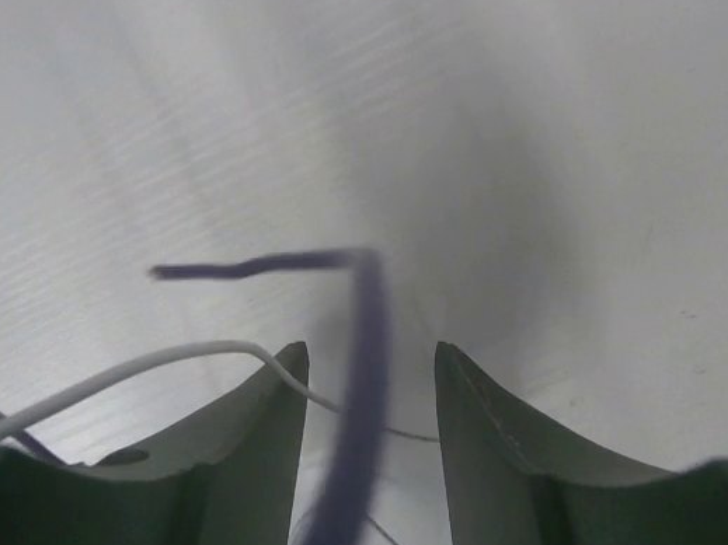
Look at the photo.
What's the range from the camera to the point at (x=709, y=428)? 145 mm
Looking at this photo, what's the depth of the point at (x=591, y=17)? 139 mm
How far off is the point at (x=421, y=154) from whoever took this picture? 146 mm
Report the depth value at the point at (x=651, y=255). 143 mm
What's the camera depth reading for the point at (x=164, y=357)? 160 mm
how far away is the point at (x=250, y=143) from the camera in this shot 151 mm
